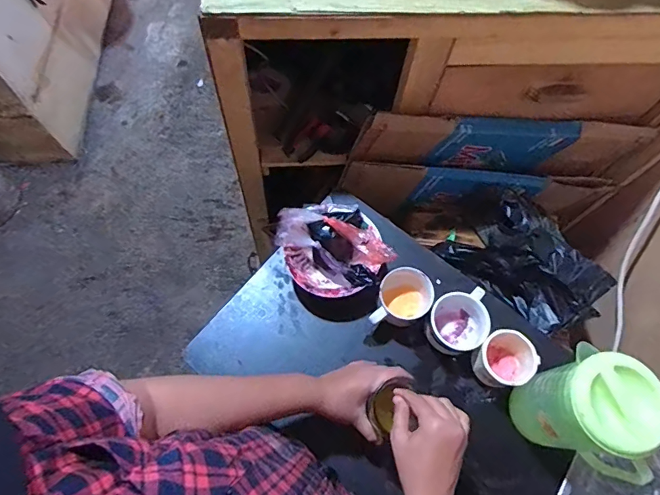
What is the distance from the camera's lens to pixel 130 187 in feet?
5.601

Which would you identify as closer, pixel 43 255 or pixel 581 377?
pixel 581 377

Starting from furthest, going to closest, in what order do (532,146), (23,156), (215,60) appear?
(23,156) > (532,146) > (215,60)

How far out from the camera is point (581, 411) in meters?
0.496

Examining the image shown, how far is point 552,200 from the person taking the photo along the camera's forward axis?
920 mm

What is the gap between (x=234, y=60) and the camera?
62.3 centimetres

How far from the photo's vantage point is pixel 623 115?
2.655 ft

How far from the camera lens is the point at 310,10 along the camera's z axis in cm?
56.3

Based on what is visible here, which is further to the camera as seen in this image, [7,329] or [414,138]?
[7,329]

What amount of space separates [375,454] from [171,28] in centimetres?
201.7

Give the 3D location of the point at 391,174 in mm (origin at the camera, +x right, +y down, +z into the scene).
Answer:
(113, -135, 833)

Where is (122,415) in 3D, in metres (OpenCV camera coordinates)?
(-0.175, 0.142, 0.379)

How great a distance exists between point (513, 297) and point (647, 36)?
0.454 meters

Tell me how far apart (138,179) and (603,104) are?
1530mm

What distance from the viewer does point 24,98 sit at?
1534 millimetres

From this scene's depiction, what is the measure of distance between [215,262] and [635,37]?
1315mm

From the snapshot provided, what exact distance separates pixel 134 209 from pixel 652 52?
157.2 cm

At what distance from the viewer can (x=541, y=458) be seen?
63.6cm

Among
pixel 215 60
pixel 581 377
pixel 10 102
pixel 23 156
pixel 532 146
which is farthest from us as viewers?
pixel 23 156

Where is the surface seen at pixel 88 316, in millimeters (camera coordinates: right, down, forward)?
(-824, 236, 1530)

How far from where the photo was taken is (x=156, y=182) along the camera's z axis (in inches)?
67.35

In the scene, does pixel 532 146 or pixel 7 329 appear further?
pixel 7 329

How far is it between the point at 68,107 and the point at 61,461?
1781 millimetres
